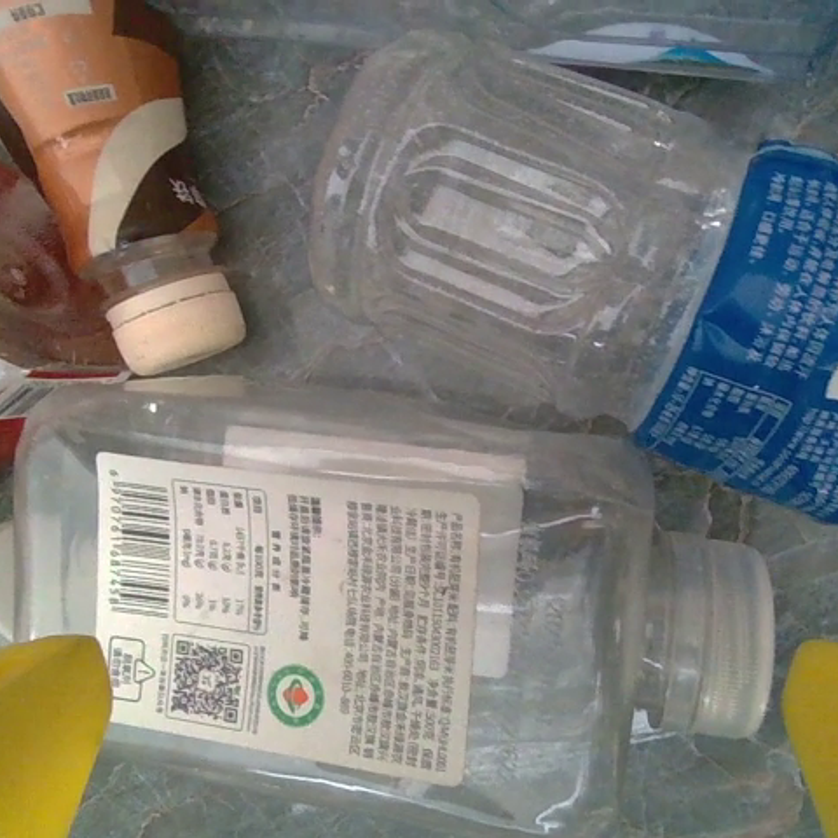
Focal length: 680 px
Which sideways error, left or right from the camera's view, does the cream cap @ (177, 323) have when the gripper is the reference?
left

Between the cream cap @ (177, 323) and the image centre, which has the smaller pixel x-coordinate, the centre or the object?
the object

